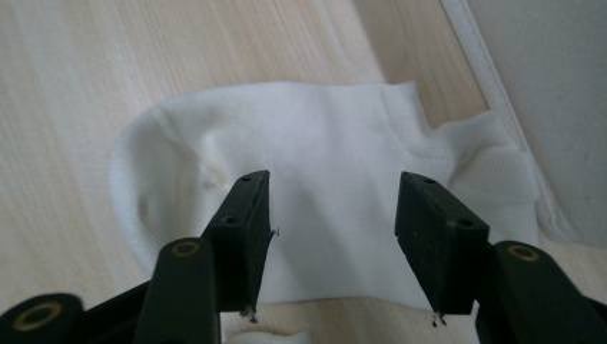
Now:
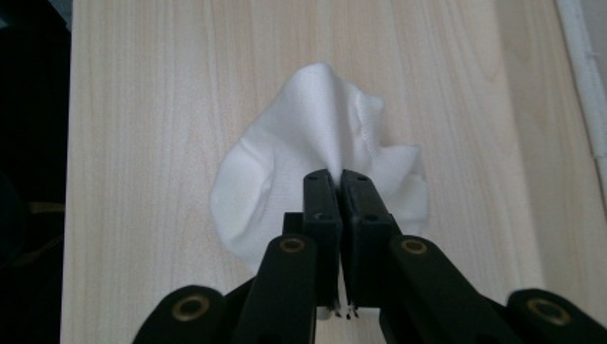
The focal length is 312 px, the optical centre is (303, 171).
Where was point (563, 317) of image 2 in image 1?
on the gripper
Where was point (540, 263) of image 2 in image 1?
[359, 20]
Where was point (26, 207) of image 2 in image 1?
out of view
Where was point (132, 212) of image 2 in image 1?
out of view
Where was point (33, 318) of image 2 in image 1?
out of view
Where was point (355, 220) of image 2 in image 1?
on the gripper
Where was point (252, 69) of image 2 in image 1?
out of view
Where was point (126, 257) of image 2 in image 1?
out of view
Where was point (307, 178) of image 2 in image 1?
on the gripper
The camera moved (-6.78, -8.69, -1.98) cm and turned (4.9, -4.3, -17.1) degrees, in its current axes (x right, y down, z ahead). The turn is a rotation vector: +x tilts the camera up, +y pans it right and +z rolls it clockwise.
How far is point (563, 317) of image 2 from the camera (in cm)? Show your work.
Same point in image 1: it moves with the camera, so can't triangulate
Estimated depth ≈ 5.0 cm
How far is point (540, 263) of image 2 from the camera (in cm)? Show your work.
Same point in image 1: (359, 20)
Lens distortion: small
Corrected for the turn = (359, 20) rotated by (-4.9, 4.3, 17.1) degrees = (419, 74)
Disparity in y = 74 − 263 = -189 px
Pixels from centre = 74 − 171 = -97 px
Depth = (focal length × move down − pixels from centre × move ahead) ÷ disparity = (312 × (-8.69) − (-97) × (-1.98)) ÷ (-189) = (-2711.28 − 192.06) ÷ (-189) = -2903.34 ÷ (-189) = 15.4 cm
